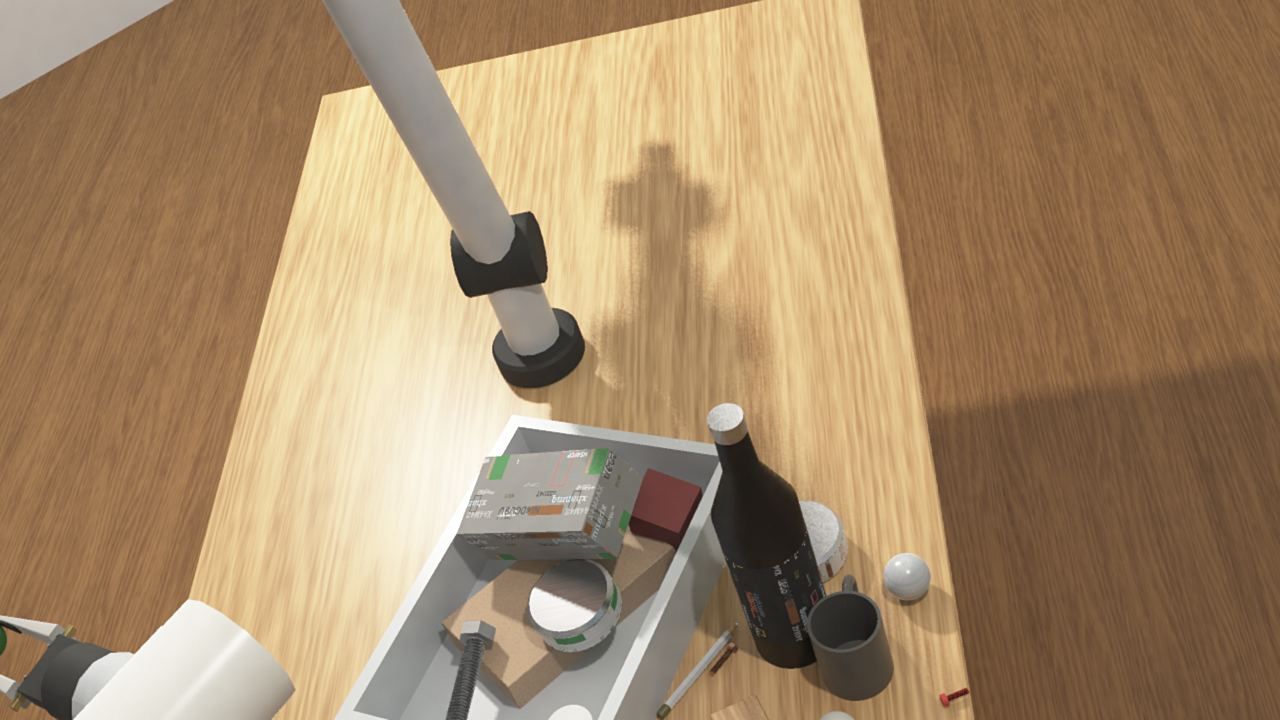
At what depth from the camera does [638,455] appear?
5.310 feet

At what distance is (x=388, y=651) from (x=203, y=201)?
2.389 meters

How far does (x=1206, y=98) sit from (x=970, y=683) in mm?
1361

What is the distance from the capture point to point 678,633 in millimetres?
1483

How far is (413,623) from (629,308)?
19.80 inches

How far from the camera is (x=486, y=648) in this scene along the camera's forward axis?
1.510 meters

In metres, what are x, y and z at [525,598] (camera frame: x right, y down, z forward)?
(-0.111, 0.231, 1.545)

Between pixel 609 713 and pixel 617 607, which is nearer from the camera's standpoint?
pixel 609 713

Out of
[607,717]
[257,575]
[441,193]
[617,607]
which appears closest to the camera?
[607,717]

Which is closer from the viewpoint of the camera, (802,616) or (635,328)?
(802,616)

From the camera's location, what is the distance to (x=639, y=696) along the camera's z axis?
4.663 ft

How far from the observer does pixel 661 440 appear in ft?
5.245

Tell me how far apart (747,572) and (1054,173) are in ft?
6.036

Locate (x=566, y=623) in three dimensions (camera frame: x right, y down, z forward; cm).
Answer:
(-6.7, 24.1, 146.4)

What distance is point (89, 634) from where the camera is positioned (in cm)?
278.6

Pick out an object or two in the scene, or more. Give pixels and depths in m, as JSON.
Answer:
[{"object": "block", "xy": [664, 507], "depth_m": 1.531}, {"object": "pencil", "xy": [695, 673], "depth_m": 1.472}]

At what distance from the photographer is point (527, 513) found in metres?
1.506

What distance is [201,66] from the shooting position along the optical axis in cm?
412.4
